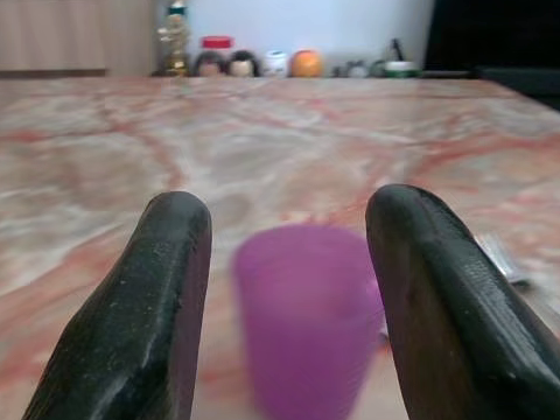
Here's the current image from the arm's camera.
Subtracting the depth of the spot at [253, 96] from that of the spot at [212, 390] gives -55.9 cm.
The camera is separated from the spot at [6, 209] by 42.9 cm.
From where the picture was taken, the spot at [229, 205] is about 44.4 cm away.
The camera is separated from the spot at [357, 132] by 64.4 cm.
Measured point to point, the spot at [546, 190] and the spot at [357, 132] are 24.1 cm apart.
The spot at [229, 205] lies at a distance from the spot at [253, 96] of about 42.0 cm.
